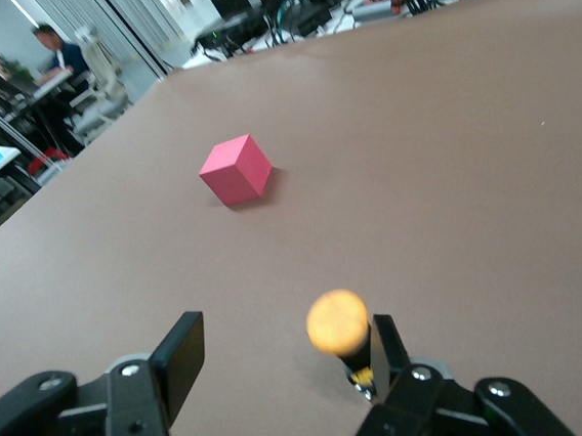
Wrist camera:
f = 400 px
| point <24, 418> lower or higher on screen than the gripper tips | lower |
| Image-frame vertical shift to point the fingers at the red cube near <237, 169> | up |
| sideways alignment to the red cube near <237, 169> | left: 8 centimeters |
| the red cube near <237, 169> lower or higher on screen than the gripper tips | higher |
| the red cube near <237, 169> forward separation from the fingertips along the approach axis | 31 centimeters |
